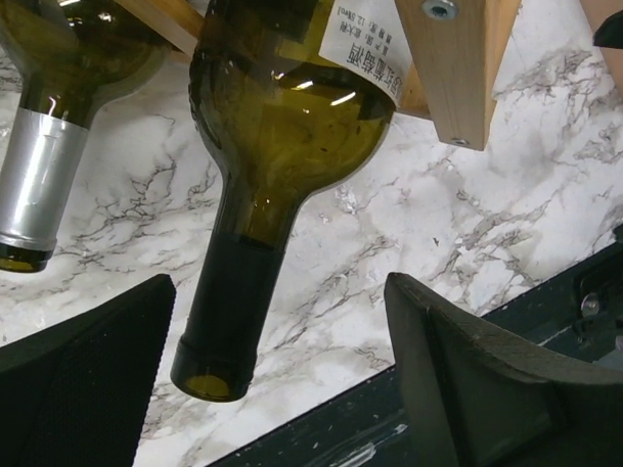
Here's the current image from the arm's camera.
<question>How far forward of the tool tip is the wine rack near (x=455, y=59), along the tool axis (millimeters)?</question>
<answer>Roughly 22mm ahead of the tips.</answer>
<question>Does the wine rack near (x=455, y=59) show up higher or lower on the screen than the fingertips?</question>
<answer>The wine rack near (x=455, y=59) is higher in the shot.</answer>
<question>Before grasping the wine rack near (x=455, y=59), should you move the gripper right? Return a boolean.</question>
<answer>true</answer>
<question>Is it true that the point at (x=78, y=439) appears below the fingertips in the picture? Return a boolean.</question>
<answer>True.</answer>
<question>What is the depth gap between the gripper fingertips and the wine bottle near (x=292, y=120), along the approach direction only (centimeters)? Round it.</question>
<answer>Looks like 3cm.</answer>
